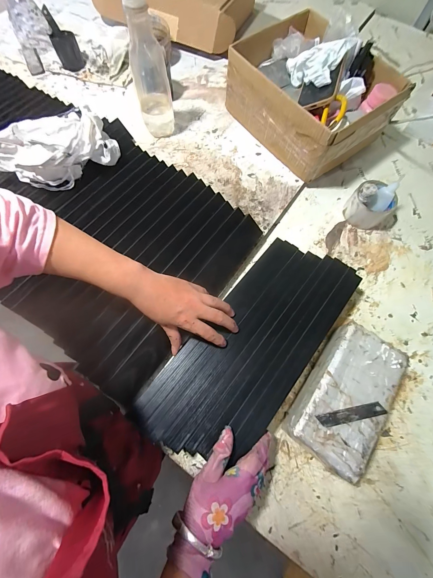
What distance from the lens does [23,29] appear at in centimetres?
69.9

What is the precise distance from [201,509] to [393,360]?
1.117ft

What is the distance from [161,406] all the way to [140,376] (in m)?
0.059

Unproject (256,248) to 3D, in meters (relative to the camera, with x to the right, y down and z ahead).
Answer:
(0.085, -0.086, 0.509)

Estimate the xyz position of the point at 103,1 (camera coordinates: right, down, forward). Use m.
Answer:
(-0.365, -0.932, 0.781)

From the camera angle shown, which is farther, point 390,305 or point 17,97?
point 17,97

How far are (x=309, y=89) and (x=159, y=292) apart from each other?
56.6 cm

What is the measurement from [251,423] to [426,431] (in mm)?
308

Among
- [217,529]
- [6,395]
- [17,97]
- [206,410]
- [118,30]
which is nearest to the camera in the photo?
[6,395]

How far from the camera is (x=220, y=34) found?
0.645 metres

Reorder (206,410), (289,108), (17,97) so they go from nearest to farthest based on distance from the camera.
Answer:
(206,410) < (289,108) < (17,97)

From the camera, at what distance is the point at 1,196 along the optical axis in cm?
26.6

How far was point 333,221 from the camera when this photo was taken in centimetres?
54.3

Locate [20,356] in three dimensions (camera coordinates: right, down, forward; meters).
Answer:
(-0.176, 0.061, 0.216)

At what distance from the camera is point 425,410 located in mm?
414

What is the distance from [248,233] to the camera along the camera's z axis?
0.478m

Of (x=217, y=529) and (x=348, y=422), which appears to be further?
(x=348, y=422)

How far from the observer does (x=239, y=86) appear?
55.4 centimetres

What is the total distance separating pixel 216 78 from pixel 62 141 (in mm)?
491

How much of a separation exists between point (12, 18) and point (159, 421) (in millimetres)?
1125

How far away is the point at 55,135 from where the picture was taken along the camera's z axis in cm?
43.0

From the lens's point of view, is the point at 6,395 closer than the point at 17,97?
Yes

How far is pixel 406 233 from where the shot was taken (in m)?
0.541
